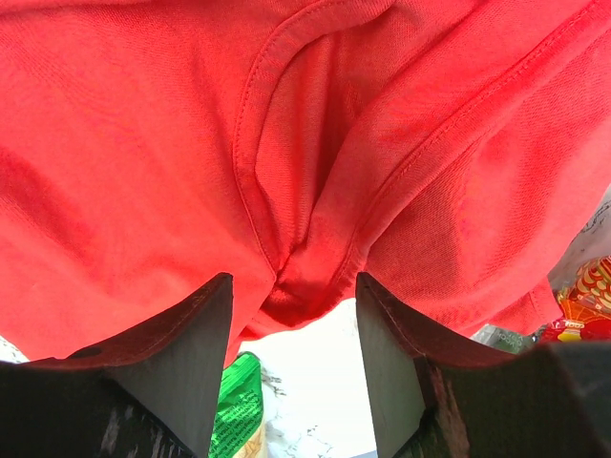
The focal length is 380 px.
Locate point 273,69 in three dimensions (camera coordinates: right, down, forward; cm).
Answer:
(-1.1, -5.3, 12.3)

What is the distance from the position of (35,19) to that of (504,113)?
141 millimetres

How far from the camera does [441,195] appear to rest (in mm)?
124

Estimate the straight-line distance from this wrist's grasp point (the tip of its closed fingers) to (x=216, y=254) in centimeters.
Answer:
4.2

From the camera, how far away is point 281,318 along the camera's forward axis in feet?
0.62

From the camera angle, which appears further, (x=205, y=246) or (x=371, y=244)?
(x=205, y=246)

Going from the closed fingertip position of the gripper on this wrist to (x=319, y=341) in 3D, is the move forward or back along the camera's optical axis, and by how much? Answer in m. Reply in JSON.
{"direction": "forward", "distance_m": 0.090}

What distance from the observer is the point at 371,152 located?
4.92 inches

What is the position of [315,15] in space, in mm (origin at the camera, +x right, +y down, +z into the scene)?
(2, -61, 106)

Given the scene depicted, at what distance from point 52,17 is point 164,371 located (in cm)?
10.6

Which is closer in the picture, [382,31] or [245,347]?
[382,31]

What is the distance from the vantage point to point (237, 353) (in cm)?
24.0

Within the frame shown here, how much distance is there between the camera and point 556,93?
0.370 ft

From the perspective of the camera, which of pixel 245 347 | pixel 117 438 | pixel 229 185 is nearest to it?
pixel 117 438

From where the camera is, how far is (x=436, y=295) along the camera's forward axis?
0.15 m

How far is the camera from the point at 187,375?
0.306 feet

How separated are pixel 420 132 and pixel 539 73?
0.04 metres

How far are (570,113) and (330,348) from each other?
0.19 meters

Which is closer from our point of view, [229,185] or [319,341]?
[229,185]

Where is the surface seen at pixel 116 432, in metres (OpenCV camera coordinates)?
(-0.032, 0.034, 0.063)

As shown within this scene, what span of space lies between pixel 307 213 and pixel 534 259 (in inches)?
3.50

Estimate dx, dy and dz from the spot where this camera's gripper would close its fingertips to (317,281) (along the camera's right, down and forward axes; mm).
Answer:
(10, 5, 31)

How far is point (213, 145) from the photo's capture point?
14.1 cm

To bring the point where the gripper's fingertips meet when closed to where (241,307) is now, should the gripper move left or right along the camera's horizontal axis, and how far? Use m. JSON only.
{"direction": "left", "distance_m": 0.027}

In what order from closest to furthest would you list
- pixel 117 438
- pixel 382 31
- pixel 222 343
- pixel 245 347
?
pixel 117 438 < pixel 382 31 < pixel 222 343 < pixel 245 347

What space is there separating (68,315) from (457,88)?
202mm

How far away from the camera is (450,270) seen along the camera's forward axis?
13.7 centimetres
